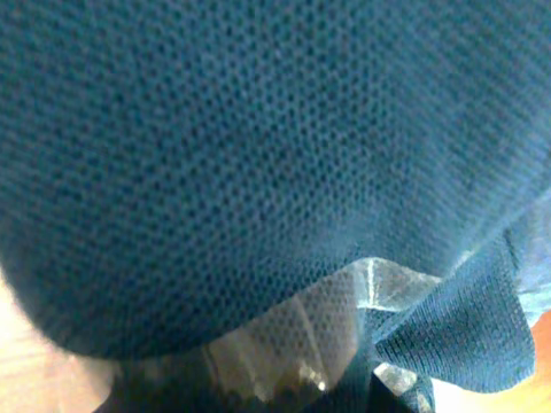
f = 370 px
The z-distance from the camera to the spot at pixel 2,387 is 19.7 centimeters.
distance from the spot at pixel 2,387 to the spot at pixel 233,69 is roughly 23.2 centimeters
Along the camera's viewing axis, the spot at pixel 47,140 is 5.9 centimeters out.
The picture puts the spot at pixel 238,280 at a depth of 6.7 centimeters.
